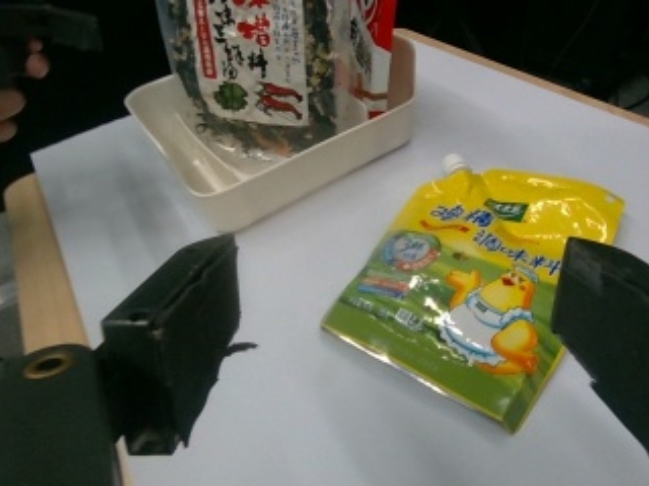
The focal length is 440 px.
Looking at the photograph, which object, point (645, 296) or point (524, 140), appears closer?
point (645, 296)

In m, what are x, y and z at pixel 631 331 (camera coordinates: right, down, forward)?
(0.050, 0.014, 0.068)

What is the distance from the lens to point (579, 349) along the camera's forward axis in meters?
0.081

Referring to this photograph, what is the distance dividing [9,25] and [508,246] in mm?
387

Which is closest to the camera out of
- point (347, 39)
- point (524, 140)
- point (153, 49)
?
point (347, 39)

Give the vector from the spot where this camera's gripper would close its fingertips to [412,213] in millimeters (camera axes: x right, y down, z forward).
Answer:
(54, -30, 232)

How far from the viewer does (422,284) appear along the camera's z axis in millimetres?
281

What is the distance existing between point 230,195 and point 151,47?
41.28 inches

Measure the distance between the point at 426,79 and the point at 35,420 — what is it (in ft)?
1.765

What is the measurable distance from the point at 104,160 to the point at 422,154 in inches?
13.68

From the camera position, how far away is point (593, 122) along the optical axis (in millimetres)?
409

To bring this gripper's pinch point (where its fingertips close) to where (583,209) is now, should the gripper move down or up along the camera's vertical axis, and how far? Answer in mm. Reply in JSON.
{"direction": "up", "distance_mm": 31}

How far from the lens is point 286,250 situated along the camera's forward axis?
355 millimetres

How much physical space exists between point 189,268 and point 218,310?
0.010 m

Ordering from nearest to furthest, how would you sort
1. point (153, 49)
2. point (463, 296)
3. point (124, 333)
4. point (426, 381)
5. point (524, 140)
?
1. point (124, 333)
2. point (426, 381)
3. point (463, 296)
4. point (524, 140)
5. point (153, 49)

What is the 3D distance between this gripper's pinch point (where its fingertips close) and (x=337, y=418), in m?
0.170

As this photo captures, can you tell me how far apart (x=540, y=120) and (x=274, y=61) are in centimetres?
26.6

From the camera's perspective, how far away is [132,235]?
402mm

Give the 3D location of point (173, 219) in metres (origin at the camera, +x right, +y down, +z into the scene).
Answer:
(-0.136, -0.021, 0.407)

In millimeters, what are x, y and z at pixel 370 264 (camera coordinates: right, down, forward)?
(32, 15, 307)

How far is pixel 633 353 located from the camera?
0.068m

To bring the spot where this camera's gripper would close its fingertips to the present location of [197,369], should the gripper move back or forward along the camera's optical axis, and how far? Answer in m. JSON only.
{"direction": "back", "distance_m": 0.035}

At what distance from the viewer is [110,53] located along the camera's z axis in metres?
1.170

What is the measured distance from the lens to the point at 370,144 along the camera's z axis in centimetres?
39.5

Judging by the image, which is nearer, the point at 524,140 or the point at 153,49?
the point at 524,140

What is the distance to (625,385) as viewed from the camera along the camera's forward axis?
0.229 ft

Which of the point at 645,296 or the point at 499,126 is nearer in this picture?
the point at 645,296
